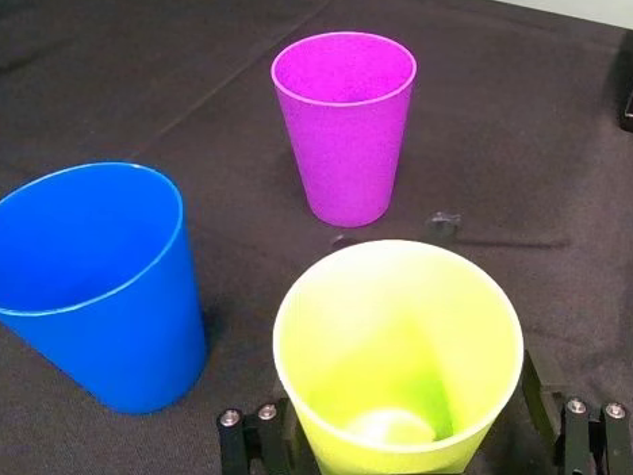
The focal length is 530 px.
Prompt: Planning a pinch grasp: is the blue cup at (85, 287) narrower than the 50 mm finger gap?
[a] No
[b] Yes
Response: a

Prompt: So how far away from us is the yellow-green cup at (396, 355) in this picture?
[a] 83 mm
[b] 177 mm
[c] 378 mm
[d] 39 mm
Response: b

